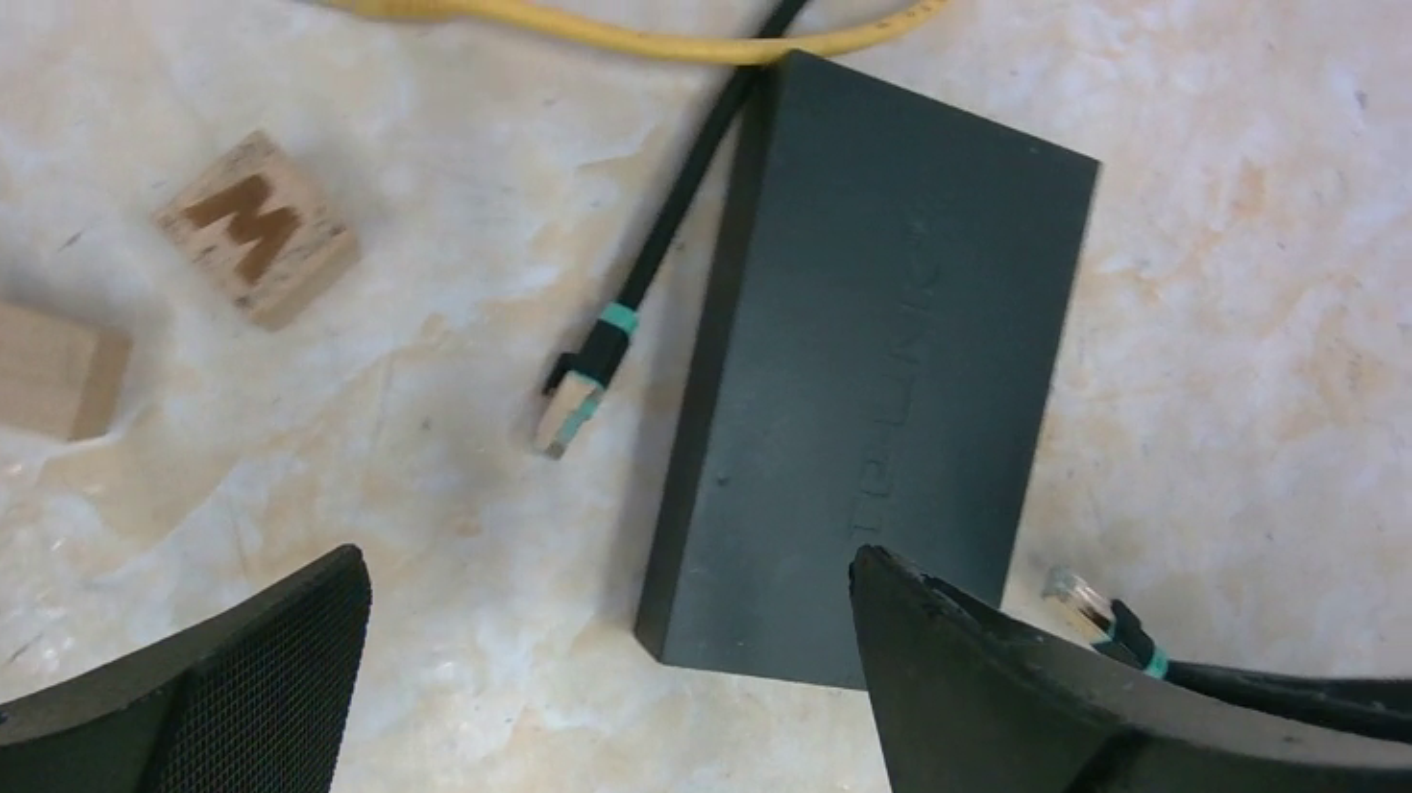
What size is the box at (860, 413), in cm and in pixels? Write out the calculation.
True span ~ 15.7 cm
Edges: (800, 681), (931, 100)
Span in pixels = sqrt((931 - 800)**2 + (681 - 100)**2) = 596 px
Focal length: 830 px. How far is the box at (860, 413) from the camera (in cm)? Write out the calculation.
Depth = focal length * true span / span in pixels = 830 * 15.7 / 596 = 21.9 cm
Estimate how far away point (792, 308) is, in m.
0.21
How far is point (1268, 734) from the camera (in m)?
0.07
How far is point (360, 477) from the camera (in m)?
0.21
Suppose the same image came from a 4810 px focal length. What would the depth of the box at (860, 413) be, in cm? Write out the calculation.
Depth = focal length * true span / span in pixels = 4810 * 15.7 / 596 = 126.7 cm
